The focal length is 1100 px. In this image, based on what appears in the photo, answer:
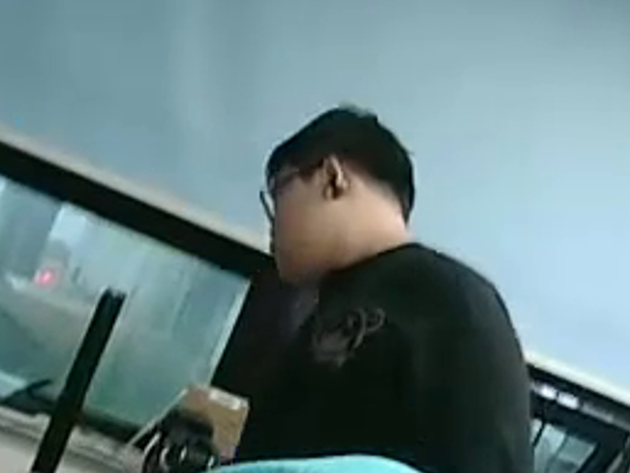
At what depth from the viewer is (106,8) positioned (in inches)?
98.69

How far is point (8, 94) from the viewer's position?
8.077 feet

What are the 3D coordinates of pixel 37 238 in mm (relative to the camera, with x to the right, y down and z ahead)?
(-583, 12, 2500)

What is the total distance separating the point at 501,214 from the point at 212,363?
753 mm

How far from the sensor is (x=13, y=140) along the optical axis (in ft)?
8.055

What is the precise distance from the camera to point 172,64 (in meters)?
2.518

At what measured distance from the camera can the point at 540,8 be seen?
2.661 metres

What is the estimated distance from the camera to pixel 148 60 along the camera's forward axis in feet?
8.236

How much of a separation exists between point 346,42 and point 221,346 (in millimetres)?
741

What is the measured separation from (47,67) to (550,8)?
44.85 inches

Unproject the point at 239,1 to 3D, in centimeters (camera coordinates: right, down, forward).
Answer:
(-15.8, -50.8, 255.1)

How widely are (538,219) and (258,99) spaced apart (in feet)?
2.294

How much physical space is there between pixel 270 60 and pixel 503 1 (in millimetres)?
571

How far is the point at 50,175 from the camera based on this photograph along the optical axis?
2.508 metres

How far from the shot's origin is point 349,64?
2576 mm

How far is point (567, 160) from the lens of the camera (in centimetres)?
263.9

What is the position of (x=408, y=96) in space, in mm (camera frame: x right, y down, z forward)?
(215, -320, 2591)
